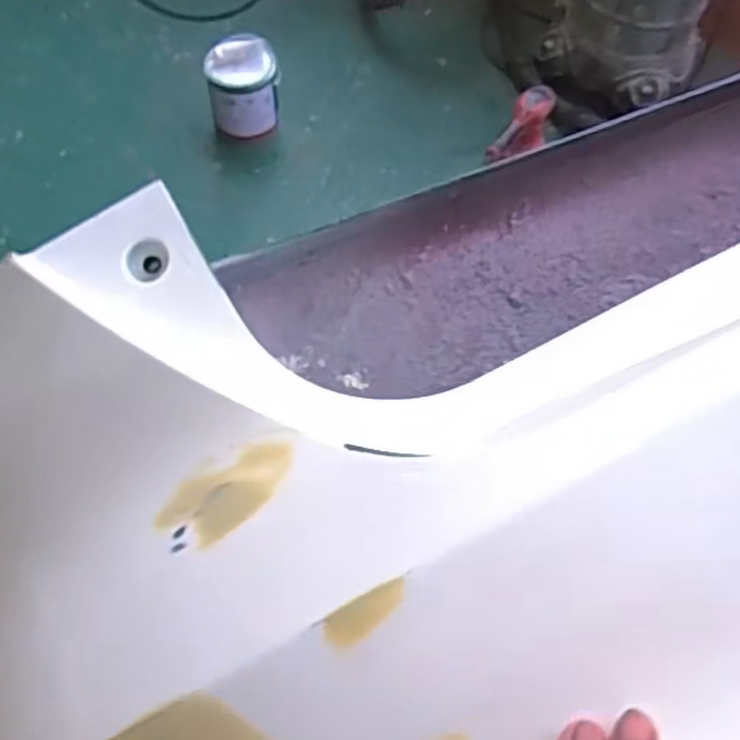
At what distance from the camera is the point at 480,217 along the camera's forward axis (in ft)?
1.859

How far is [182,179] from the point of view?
1.653m

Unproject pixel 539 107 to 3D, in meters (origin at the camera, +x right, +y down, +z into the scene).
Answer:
(0.361, -0.557, 1.590)

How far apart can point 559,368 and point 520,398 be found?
3.8 centimetres

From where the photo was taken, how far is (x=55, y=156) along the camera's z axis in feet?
5.641

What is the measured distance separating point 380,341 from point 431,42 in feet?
5.347

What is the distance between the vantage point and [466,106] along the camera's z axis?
1786 mm

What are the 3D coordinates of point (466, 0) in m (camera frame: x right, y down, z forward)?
(0.255, -0.973, 1.969)

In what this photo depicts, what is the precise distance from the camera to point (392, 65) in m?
1.896

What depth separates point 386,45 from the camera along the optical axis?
1917mm

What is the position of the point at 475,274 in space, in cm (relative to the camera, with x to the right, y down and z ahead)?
(7.8, -7.0, 55.0)

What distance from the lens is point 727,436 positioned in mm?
316

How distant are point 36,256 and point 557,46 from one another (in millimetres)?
1589

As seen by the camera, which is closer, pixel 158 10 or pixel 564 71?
pixel 564 71

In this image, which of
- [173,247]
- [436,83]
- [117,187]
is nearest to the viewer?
[173,247]

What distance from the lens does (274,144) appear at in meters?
1.757

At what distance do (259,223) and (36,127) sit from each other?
1.997 ft

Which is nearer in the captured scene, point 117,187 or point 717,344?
point 717,344

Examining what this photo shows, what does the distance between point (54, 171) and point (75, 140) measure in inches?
3.65

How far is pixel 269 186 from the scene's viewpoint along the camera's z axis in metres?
1.696

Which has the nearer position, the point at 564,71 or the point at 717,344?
the point at 717,344

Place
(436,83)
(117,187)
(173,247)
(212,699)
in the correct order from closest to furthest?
1. (212,699)
2. (173,247)
3. (117,187)
4. (436,83)

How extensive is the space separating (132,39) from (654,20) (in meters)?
1.254
